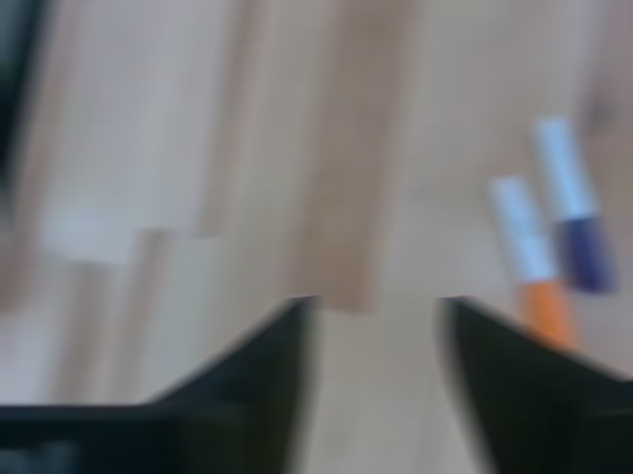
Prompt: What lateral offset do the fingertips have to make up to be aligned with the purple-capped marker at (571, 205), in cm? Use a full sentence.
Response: With respect to the gripper tips, the lateral displacement of the purple-capped marker at (571, 205) is 9.8 cm to the right.

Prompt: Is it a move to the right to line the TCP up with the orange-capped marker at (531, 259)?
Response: yes

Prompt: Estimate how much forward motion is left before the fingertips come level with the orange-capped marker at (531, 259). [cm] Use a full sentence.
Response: Along where the gripper points, the separation between its tips and the orange-capped marker at (531, 259) is 8.8 cm.

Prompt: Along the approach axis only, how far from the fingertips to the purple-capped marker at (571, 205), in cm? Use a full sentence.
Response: The fingertips would draw level with the purple-capped marker at (571, 205) after a forward move of 9.6 cm.

